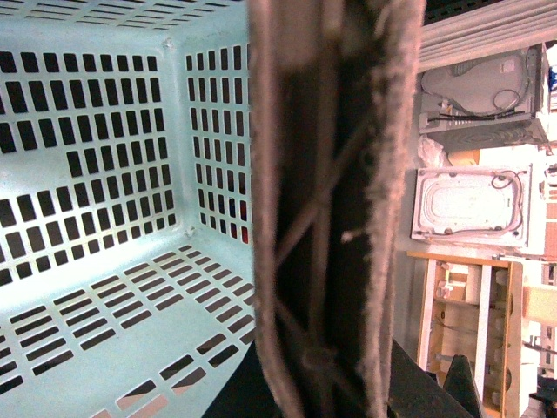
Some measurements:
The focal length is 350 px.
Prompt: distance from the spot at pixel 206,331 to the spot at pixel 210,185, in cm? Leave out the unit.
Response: 13.5

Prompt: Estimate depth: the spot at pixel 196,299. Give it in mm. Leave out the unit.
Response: 289

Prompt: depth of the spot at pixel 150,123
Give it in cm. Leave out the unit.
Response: 30.8

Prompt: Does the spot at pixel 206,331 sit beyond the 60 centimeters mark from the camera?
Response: No.

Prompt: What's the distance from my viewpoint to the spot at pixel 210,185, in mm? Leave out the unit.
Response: 330

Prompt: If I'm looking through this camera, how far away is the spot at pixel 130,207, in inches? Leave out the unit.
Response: 12.5

